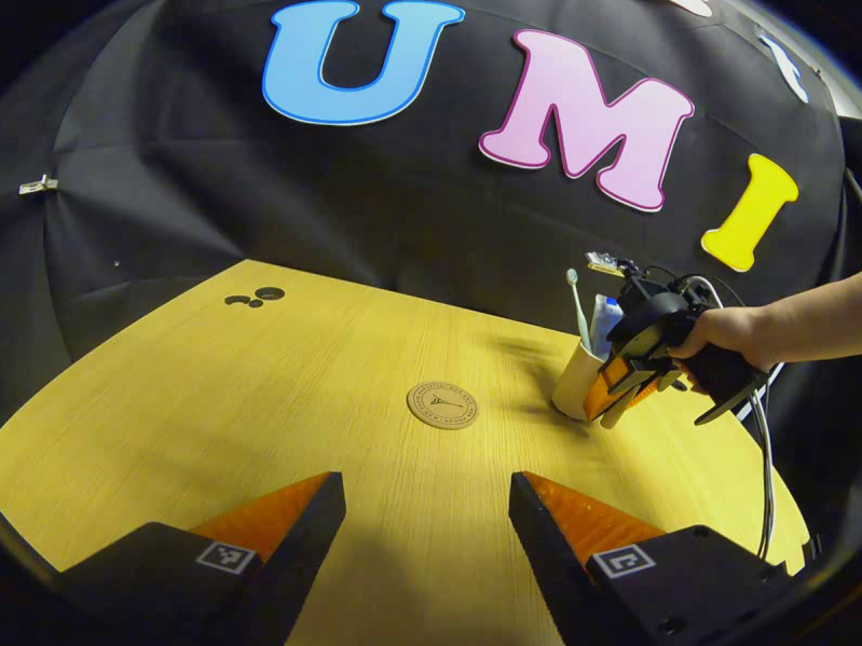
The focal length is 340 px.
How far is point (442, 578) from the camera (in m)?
0.201
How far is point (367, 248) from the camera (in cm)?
62.4
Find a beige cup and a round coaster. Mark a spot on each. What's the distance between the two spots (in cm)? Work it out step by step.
Beige cup: at (584, 365), depth ≈ 40.2 cm
Round coaster: at (445, 408), depth ≈ 40.6 cm
Gap in the image plane ≈ 18.5 cm
Depth gap = 40.6 − 40.2 = 0.4 cm
Distance = √(gap in the image plane² + depth gap²) = √(18.5² + 0.4²) = 18.5 cm
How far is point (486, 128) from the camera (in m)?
0.455
